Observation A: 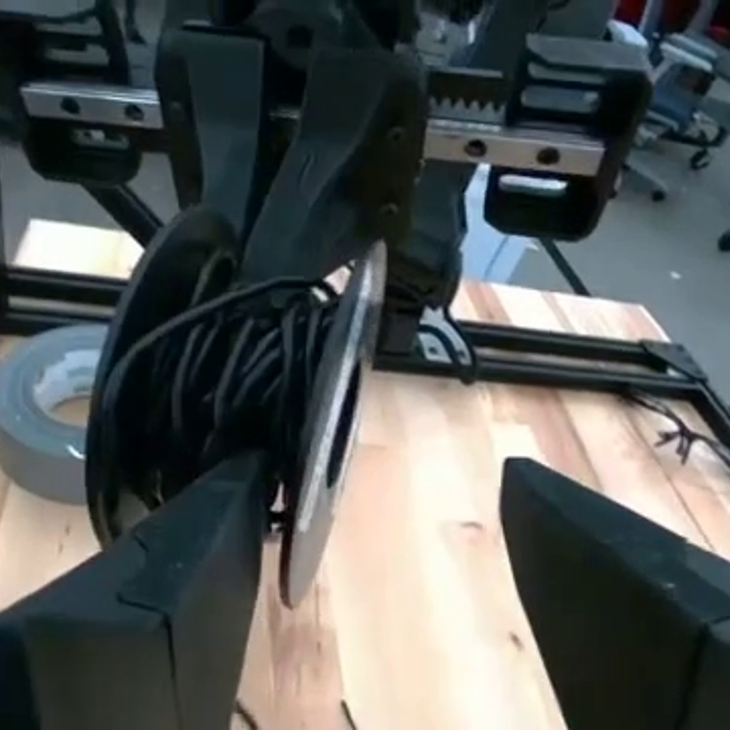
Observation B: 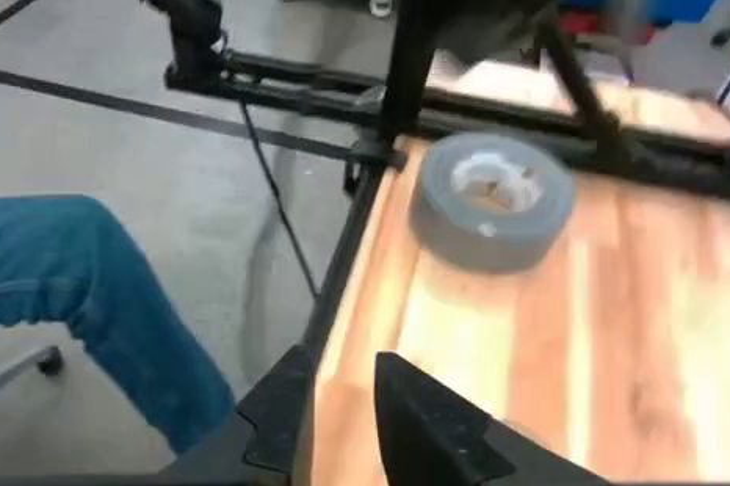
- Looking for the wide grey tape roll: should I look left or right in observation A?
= left
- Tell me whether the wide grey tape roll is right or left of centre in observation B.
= right
